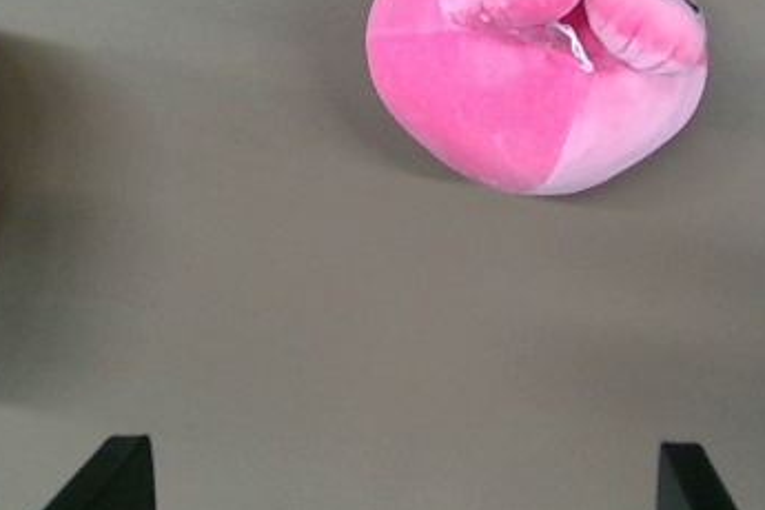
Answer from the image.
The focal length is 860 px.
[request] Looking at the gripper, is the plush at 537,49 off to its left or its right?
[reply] Hmm, right.
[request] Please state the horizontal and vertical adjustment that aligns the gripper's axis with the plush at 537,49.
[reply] Move 4.3 centimeters right and 7.9 centimeters up.
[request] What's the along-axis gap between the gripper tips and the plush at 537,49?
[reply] Close to 23.3 centimeters.
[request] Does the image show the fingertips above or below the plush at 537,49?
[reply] In the image, the fingertips are below the plush at 537,49.
